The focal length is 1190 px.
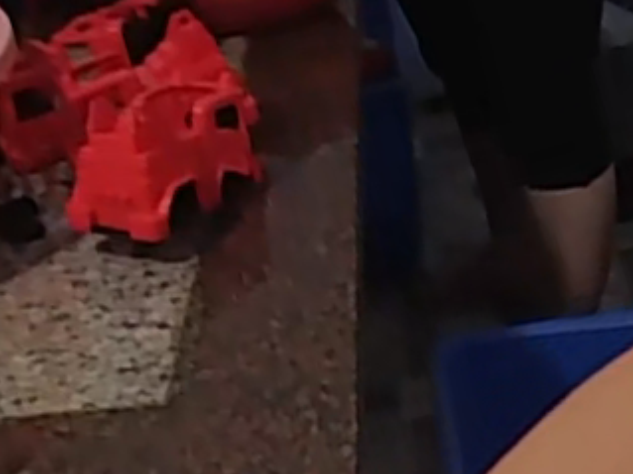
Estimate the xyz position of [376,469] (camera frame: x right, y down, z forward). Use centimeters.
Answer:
(8.9, 35.0, 177.6)

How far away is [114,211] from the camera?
34.05 inches

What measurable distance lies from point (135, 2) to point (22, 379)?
50.7 cm

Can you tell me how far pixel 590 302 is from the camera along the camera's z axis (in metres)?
1.757

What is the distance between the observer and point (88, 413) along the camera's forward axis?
2.348 feet

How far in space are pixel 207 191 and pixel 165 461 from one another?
27.6 centimetres

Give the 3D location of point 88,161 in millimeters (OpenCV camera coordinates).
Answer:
(-156, -51, 845)

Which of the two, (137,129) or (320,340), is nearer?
(320,340)

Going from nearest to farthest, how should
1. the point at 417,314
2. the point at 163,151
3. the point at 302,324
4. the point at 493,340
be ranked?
1. the point at 302,324
2. the point at 163,151
3. the point at 493,340
4. the point at 417,314

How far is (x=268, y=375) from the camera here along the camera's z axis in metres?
0.728

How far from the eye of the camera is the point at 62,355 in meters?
0.774

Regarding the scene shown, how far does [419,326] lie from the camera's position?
6.649 ft

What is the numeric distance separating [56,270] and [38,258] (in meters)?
0.027

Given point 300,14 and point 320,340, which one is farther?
point 300,14

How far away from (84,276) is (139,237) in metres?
0.052

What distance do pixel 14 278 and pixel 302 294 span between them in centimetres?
21.7

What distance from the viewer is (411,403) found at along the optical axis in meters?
1.836

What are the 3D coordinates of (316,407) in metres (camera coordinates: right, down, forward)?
(0.000, 0.099, 0.692)

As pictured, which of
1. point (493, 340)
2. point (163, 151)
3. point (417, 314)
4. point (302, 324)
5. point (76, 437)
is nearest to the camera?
point (76, 437)

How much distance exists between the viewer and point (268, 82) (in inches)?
46.57

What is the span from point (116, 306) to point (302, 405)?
0.184 metres

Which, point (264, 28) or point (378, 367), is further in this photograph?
point (378, 367)

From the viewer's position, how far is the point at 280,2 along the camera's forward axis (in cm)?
132.2
